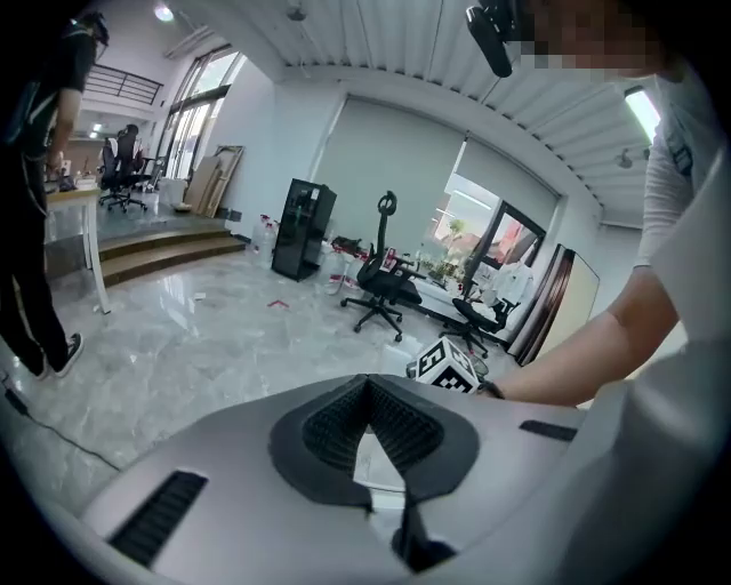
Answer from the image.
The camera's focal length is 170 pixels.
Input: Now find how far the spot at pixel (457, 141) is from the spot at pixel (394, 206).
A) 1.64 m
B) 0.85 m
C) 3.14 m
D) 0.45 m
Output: A) 1.64 m
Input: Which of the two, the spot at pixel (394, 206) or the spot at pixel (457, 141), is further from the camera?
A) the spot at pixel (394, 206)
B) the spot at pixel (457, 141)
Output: B) the spot at pixel (457, 141)
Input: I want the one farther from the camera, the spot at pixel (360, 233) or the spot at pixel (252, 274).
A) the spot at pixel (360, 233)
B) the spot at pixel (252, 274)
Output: A) the spot at pixel (360, 233)
